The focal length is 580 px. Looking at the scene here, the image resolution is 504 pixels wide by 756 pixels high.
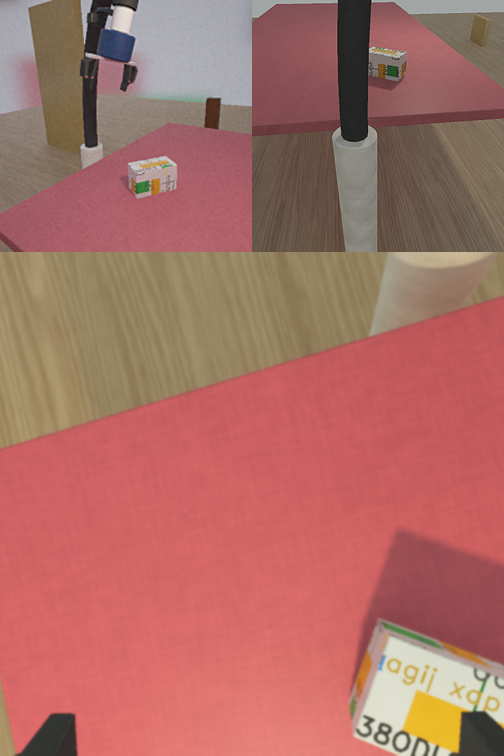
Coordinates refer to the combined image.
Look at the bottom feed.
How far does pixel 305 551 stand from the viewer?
0.426 meters

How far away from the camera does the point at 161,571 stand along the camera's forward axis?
43.8 cm

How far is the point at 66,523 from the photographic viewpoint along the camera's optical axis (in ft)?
1.475

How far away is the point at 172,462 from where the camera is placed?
44.2 cm

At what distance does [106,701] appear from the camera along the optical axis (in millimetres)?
438

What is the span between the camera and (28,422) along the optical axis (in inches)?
43.64

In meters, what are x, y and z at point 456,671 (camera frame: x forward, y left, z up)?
(0.338, -0.115, -0.095)

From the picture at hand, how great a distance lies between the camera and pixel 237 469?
17.13 inches

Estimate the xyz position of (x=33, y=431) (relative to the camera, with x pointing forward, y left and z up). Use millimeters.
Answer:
(1106, 423, 141)

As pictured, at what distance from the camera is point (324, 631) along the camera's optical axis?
1.382 ft

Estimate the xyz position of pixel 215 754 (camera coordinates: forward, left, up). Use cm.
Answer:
(42.6, 2.7, -18.3)

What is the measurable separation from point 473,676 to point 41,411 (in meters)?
0.974

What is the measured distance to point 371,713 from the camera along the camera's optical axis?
34.2cm

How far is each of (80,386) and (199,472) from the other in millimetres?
748
